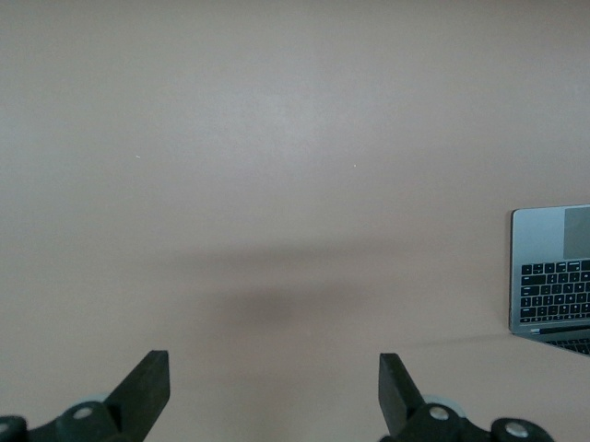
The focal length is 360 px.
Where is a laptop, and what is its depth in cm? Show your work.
Position in the image: (549, 248)
Opposite edges: (549, 207), (549, 343)
Size in pixels = 343 − 207 = 136 px
Physical size ≈ 23.3 cm
Distance = focal length × physical size ÷ size in pixels = 360 × 23.3 ÷ 136 = 61.7 cm
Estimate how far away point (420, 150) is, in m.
0.550
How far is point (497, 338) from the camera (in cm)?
59.9
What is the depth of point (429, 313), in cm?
58.8
